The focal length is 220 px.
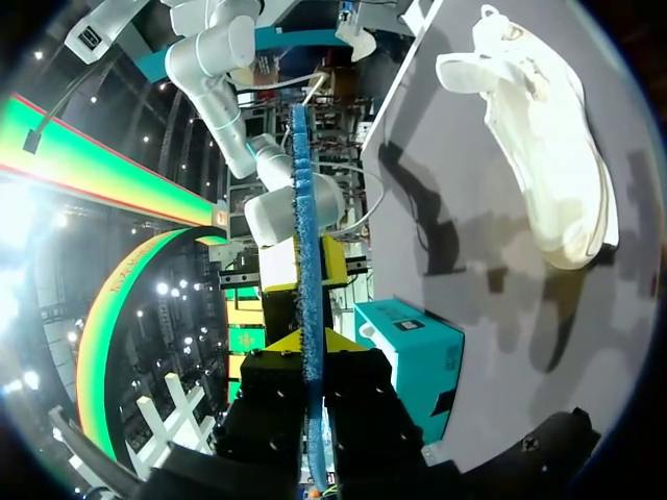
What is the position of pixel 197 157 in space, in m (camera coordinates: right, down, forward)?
(-3.912, -2.781, 5.462)

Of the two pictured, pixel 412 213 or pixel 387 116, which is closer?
pixel 412 213

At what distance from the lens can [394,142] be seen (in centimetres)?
58.0

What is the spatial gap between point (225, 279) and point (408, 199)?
50.8cm

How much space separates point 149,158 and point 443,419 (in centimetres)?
608.3

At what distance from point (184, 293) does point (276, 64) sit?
649.7 centimetres

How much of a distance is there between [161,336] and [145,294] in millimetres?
1150

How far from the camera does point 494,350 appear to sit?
0.779 feet

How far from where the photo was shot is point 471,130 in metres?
0.260

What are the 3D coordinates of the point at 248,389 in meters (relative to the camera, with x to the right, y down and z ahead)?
(-0.028, 0.051, 0.065)

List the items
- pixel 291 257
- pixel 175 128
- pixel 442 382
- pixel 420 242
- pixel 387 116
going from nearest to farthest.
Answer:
pixel 291 257 → pixel 442 382 → pixel 420 242 → pixel 387 116 → pixel 175 128

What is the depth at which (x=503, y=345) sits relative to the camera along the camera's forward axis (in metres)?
0.220

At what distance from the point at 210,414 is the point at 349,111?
333.25 inches

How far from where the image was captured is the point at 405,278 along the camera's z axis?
59.5cm

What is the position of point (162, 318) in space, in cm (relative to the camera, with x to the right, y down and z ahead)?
(-398.2, 167.3, 406.7)

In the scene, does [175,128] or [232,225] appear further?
[175,128]

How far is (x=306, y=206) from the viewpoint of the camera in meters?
0.075

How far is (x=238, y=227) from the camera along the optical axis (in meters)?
2.271

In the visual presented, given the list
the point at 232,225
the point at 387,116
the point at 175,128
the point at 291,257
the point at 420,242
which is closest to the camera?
the point at 291,257

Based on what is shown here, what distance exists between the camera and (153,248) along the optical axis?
149.70 inches

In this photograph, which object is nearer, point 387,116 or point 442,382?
point 442,382

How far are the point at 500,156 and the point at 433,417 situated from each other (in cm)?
48.0

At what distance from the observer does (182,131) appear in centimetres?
460.5
